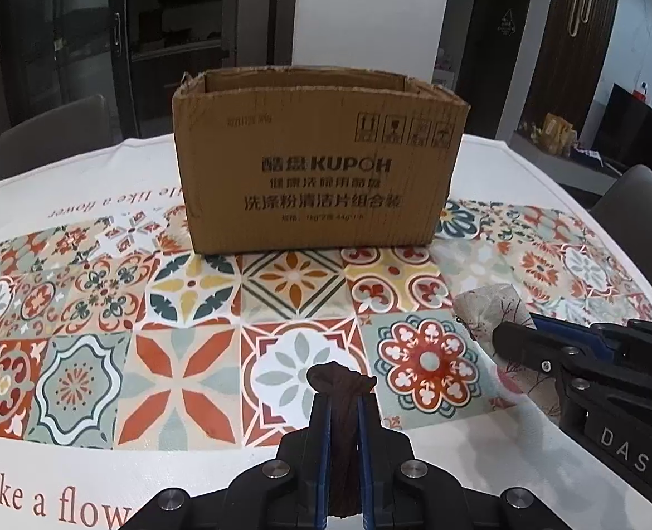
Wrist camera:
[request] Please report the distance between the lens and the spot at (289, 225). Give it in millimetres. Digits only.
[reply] 299
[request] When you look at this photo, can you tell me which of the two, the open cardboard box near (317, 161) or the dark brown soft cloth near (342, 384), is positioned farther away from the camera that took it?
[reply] open cardboard box
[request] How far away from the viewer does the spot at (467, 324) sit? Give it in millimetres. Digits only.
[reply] 173
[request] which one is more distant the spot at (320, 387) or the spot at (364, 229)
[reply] spot at (364, 229)
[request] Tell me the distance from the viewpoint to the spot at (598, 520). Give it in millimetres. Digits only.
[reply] 131
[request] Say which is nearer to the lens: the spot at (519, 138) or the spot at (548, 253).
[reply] spot at (548, 253)
